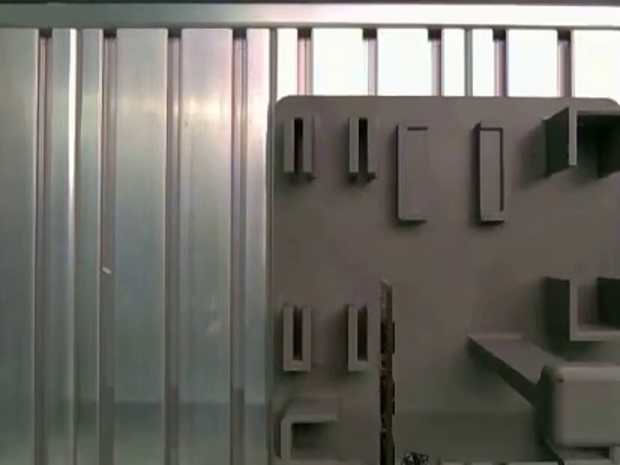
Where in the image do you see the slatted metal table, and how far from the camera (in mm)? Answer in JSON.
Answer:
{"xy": [138, 327], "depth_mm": 361}

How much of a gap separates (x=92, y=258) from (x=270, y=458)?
160mm

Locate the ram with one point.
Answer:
[386, 357]

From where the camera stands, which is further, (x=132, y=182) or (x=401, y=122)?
(x=132, y=182)

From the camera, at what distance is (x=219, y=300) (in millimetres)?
359

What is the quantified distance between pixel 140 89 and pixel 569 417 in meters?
0.295

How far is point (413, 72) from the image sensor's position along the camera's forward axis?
357 millimetres

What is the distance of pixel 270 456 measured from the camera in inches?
13.97

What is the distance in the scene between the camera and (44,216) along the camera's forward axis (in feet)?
1.205

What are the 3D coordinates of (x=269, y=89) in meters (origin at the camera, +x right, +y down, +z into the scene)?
(-0.024, -0.086, 0.362)

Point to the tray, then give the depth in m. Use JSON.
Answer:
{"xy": [454, 252], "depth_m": 0.345}

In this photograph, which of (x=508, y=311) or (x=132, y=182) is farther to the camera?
(x=132, y=182)

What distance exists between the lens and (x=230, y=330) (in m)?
0.358

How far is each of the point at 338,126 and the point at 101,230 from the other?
6.10 inches

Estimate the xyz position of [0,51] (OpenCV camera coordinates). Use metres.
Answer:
(-0.187, -0.109, 0.371)

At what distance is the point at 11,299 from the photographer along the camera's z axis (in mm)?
366

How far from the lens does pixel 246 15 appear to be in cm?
36.5

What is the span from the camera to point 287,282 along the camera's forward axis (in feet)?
1.155

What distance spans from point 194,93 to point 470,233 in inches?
7.28
